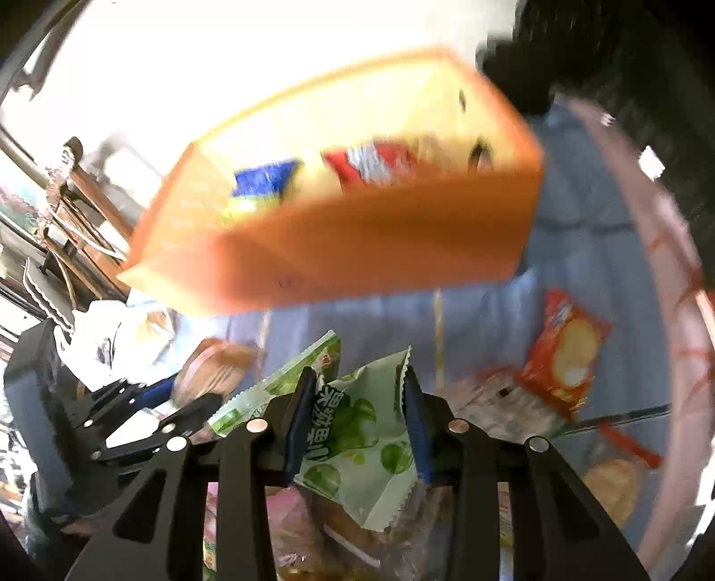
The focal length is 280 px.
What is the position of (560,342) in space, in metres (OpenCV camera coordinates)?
(0.135, 0.028, 0.147)

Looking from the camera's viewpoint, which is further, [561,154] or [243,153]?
[243,153]

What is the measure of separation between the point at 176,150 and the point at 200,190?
0.30 meters

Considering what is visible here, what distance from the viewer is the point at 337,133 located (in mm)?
288

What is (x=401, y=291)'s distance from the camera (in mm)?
204

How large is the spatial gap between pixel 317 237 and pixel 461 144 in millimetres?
203

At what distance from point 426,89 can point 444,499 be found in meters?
0.37

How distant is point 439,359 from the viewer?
18.0cm

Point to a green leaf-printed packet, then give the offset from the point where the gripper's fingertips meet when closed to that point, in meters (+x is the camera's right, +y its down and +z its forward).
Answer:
[358, 438], offset (-0.002, 0.021, -0.024)

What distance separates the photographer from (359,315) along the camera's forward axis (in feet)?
0.69

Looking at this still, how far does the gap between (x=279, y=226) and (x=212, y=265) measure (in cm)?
6.7

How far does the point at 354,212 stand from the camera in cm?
12.7

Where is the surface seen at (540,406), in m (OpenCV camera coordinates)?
(0.113, 0.066, 0.135)

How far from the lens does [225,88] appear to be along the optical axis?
1.047 ft

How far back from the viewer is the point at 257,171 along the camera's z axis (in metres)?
0.31

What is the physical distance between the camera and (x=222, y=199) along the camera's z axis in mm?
324

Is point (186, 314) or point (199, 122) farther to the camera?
point (199, 122)

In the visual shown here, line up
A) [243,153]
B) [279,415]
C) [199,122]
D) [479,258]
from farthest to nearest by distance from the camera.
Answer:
[199,122]
[243,153]
[479,258]
[279,415]
